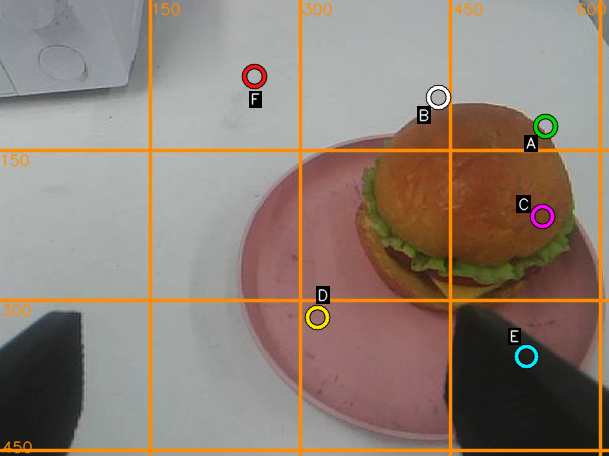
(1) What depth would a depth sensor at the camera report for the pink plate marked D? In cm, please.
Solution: 39.5 cm.
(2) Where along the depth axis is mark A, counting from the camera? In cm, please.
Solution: 48.5 cm.
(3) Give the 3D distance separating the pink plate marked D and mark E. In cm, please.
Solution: 29.9 cm.
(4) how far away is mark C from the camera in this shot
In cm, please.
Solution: 33.7 cm.
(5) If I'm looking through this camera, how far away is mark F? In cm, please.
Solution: 53.2 cm.
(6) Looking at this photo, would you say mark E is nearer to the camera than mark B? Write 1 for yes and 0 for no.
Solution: 1
